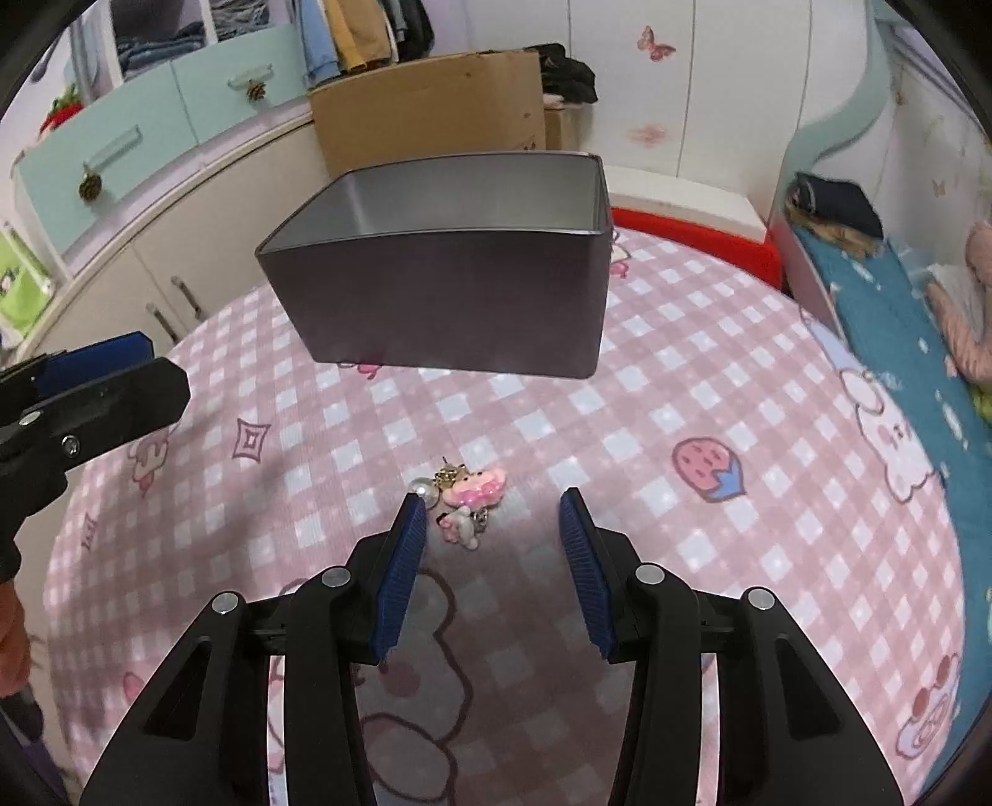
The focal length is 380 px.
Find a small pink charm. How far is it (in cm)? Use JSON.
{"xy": [480, 491], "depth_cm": 13.0}
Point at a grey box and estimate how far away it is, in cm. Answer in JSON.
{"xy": [466, 261], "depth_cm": 12.2}
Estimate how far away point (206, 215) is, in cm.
51.0
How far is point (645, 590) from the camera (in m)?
0.070
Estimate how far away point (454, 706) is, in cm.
9.2
